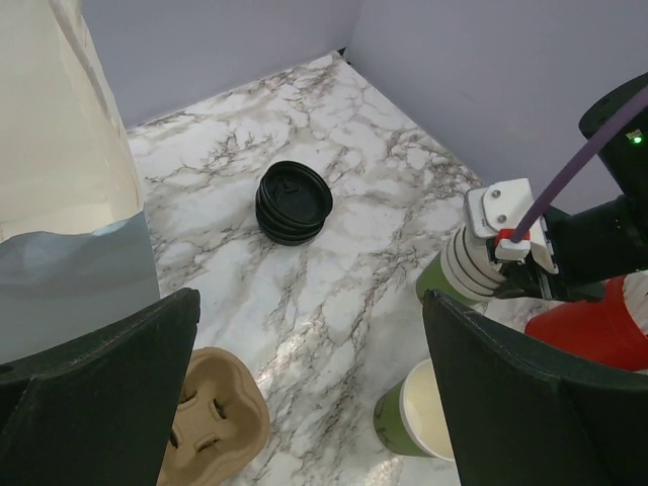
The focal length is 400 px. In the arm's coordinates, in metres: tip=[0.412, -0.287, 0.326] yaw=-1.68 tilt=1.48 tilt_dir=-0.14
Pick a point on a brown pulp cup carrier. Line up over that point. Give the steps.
Brown pulp cup carrier: at (221, 422)
Going straight down, the gripper lands at: (232, 426)
Error right in the picture ≈ -0.009 m
Error up in the picture ≈ 0.004 m
Picture right, in the arm's axes = (cos(yaw), sin(yaw)) = (cos(-1.68), sin(-1.68)) = (-0.109, -0.994)
Picture up, in the arm's axes = (-sin(yaw), cos(yaw)) = (0.994, -0.109)
Move = error right × picture right + error up × picture up = -0.009 × (-0.109, -0.994) + 0.004 × (0.994, -0.109) = (0.005, 0.009) m
Target = tip + move = (0.412, -0.287) + (0.005, 0.009) = (0.417, -0.278) m
Distance to move = √(0.005² + 0.009²) = 0.010 m
Lined up already (within 0.02 m)? 0.010 < 0.02, so yes
